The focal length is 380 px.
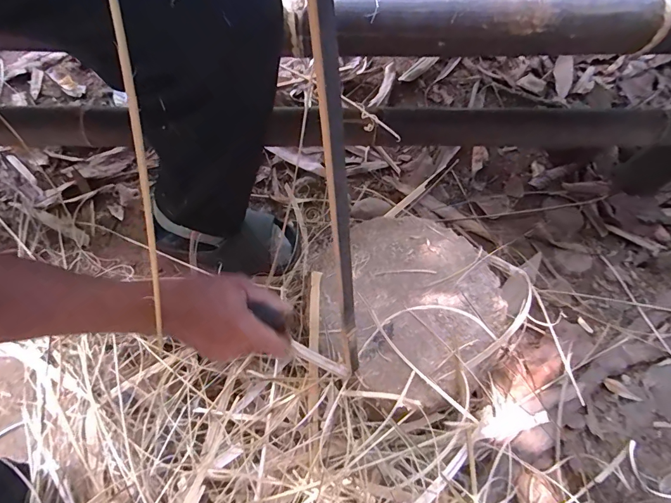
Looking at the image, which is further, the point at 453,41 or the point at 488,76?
the point at 488,76

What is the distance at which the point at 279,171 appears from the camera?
76.3 centimetres

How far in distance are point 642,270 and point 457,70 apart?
1.881 ft

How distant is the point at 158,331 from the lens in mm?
363

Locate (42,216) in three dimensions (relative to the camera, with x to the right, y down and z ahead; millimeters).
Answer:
(-546, -65, 665)

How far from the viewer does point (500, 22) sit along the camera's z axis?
1.423 feet

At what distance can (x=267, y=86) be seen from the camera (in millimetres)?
297

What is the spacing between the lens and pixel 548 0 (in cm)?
43.5

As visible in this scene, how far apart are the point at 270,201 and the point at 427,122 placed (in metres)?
0.316

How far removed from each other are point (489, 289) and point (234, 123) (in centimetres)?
35.4

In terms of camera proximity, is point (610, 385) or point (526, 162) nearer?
point (610, 385)

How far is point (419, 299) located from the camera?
1.583 ft

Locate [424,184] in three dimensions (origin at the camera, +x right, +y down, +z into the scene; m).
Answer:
(0.176, -0.135, 0.775)

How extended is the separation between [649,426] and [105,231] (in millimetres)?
942

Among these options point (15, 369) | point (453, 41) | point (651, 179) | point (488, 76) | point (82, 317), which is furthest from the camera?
point (488, 76)

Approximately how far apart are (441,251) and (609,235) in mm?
458

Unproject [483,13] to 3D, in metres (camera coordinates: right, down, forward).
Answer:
(0.161, -0.262, 0.431)

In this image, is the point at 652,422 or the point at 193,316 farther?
the point at 652,422

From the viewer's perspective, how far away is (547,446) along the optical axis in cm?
54.8

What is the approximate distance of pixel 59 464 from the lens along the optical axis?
1.459 ft

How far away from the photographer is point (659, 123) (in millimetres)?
625

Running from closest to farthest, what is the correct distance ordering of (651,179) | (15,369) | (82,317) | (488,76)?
(82,317), (15,369), (651,179), (488,76)

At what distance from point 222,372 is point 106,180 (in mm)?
449
